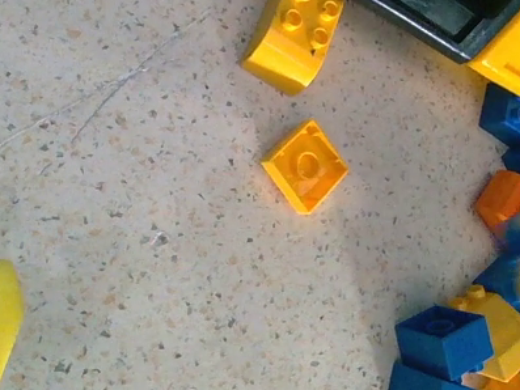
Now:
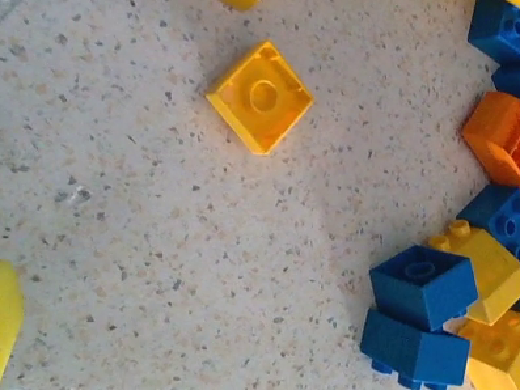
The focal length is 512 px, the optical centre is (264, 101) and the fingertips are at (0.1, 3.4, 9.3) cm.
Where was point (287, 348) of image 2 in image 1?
out of view
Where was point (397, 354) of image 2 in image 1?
out of view
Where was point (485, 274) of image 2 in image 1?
[499, 333]
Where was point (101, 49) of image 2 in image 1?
[182, 122]
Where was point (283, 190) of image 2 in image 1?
[321, 247]
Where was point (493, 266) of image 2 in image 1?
[507, 327]
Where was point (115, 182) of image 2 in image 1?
[187, 230]
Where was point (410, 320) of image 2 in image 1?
[432, 370]
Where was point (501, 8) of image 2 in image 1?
[506, 98]
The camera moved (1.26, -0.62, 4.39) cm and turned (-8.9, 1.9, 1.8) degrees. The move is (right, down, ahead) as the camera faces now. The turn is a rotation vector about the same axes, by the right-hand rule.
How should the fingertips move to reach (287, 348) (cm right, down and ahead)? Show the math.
Same point in image 1: out of view, so can't triangulate
Estimated depth ≈ 20.6 cm
Right of the camera = (x - centre x) × depth / focal length = (287 - 264) × 20.6 / 512 = 0.9 cm
Down from the camera = (y - centre y) × depth / focal length = (348 - 101) × 20.6 / 512 = 9.9 cm
Offset = (right, down, depth) - fingertips = (0.9, 9.9, 20.6) - (0.1, 3.4, 9.3) = (0.8, 6.5, 11.3) cm
Is that point where the fingertips would close? no
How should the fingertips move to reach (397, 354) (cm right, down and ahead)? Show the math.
Same point in image 1: out of view, so can't triangulate
Estimated depth ≈ 20.8 cm
Right of the camera ≈ 5.5 cm
Down from the camera ≈ 10.4 cm
Offset = (right, down, depth) - fingertips = (5.5, 10.4, 20.8) - (0.1, 3.4, 9.3) = (5.4, 7.0, 11.5) cm
Is that point where the fingertips would close? no
